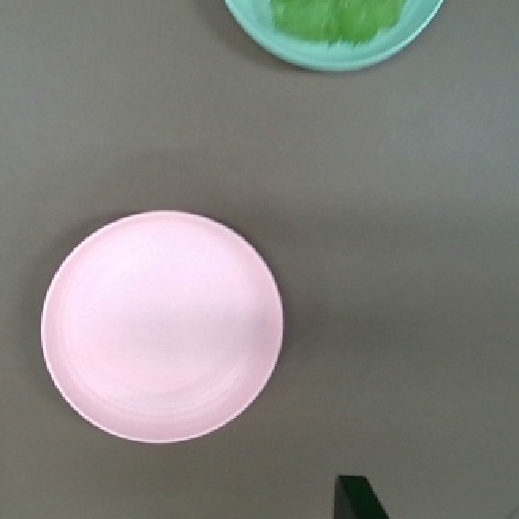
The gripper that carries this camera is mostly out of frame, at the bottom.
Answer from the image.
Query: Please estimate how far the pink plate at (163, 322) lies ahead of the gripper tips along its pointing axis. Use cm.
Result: 35.8 cm
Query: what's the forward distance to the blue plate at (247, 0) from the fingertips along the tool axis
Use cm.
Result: 32.7 cm
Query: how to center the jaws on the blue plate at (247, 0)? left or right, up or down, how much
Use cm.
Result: Right 5.3 cm, then up 24.9 cm
